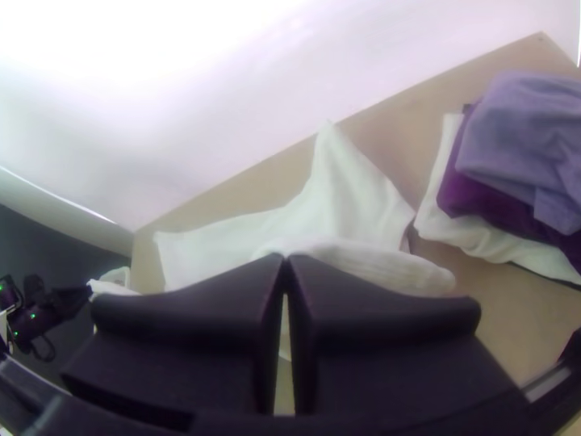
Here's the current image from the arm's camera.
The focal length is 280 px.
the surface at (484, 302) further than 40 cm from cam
no
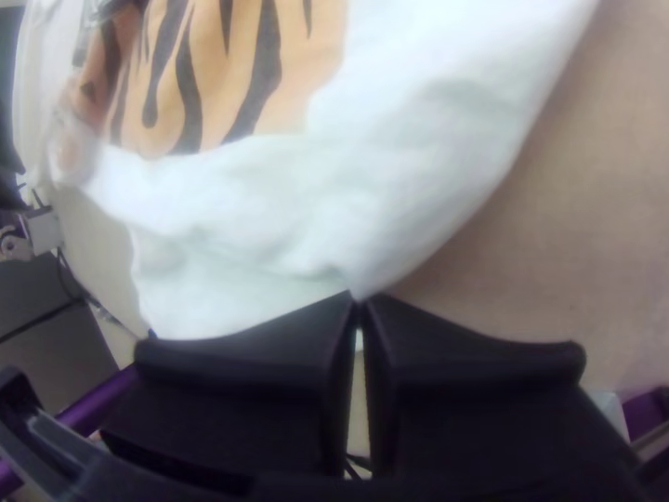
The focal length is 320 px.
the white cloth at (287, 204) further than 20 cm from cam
no
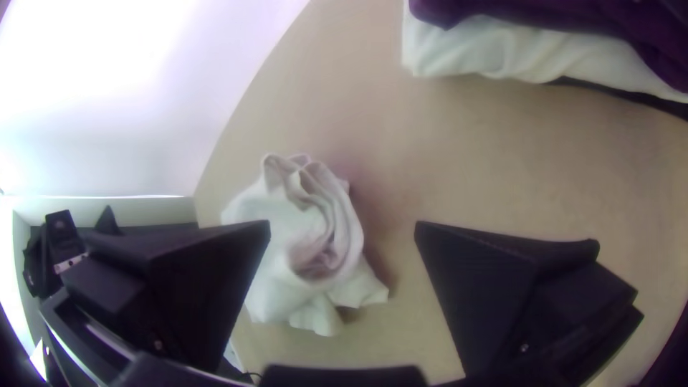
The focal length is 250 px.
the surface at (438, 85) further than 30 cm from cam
no
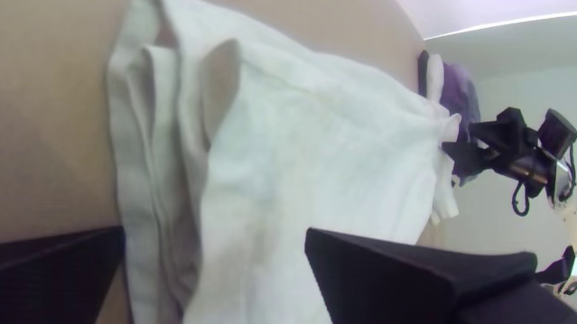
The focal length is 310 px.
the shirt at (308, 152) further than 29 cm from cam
no
